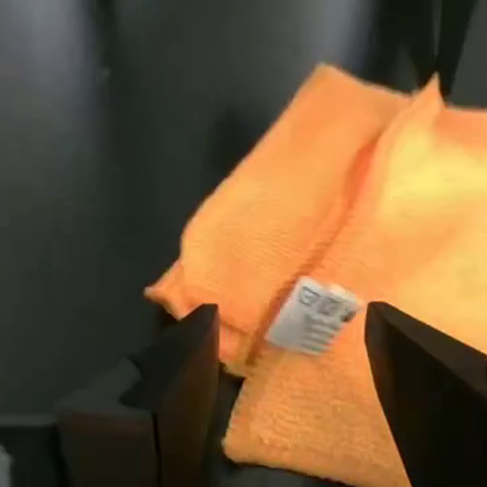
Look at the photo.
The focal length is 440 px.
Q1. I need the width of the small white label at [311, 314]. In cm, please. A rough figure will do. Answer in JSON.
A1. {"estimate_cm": 2}

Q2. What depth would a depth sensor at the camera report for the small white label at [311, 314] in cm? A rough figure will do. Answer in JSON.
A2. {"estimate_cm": 13}

